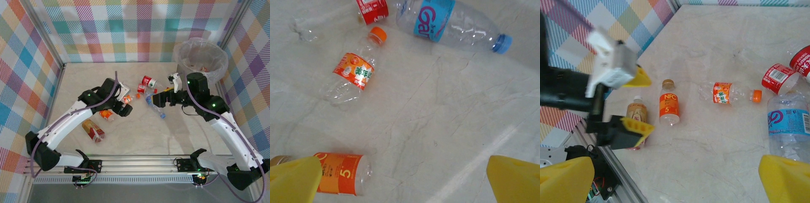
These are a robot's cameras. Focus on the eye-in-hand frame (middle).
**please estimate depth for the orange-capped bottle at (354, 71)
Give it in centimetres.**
25.7

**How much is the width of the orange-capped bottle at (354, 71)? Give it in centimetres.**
5.2

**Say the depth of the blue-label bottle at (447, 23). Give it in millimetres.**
254

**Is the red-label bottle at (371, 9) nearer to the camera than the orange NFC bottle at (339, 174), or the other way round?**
orange NFC bottle

